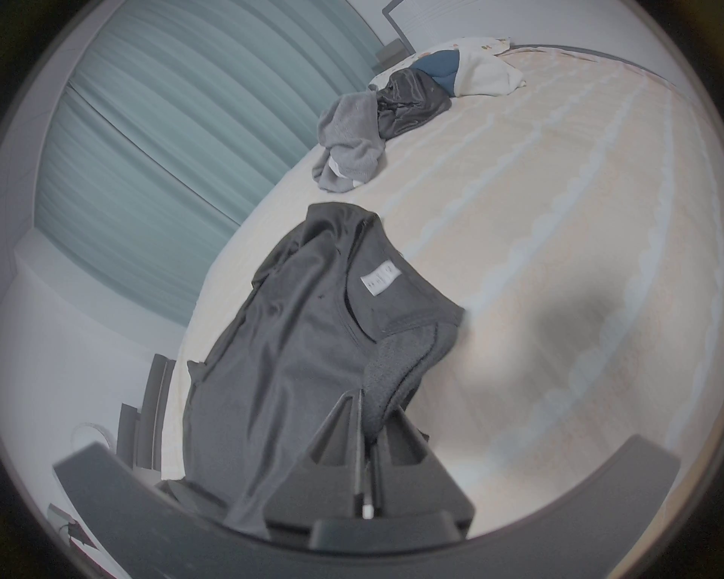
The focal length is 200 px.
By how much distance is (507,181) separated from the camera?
13.6 cm

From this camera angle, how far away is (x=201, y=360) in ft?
1.313

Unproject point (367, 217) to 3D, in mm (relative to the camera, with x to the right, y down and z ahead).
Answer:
(6, -78, 204)

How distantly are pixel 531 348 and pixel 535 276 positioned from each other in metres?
0.045

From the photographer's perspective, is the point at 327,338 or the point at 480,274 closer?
the point at 480,274

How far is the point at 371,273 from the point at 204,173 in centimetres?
161.7

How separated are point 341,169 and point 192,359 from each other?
0.682 metres

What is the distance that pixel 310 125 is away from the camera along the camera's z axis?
1052 mm

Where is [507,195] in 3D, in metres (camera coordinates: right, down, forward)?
(0.124, -0.080, 0.131)

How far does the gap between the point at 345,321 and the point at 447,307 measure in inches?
3.20

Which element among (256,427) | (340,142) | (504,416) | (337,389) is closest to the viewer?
(504,416)

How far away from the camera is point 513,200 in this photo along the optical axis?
0.126m

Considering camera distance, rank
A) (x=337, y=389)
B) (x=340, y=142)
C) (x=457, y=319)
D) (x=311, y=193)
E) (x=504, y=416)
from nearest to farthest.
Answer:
1. (x=504, y=416)
2. (x=457, y=319)
3. (x=337, y=389)
4. (x=340, y=142)
5. (x=311, y=193)

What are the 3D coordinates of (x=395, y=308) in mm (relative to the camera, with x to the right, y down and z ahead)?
(25, 14, 141)

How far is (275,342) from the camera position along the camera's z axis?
21.0cm

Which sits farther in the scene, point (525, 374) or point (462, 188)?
point (462, 188)

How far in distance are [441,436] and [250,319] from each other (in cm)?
29.5

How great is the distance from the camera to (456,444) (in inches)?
3.29

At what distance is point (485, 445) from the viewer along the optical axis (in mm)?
75

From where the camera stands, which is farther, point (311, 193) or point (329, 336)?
point (311, 193)

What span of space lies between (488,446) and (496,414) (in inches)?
0.71

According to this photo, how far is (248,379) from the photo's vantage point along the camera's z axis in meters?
0.219

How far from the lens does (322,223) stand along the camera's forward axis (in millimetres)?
219
